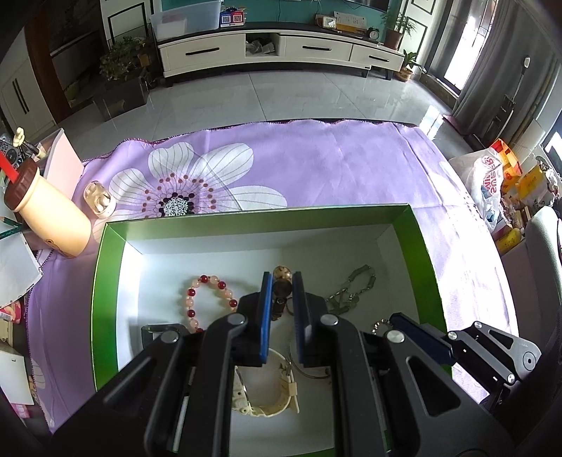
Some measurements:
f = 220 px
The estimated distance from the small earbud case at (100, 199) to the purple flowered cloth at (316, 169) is 31 centimetres.
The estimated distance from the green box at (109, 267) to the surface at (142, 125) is 128 centimetres.
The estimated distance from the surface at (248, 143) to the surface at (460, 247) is 36 centimetres.
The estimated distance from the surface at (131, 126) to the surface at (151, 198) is 122 centimetres.
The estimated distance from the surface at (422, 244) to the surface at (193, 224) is 19 centimetres.
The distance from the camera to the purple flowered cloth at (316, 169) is 29 centimetres.
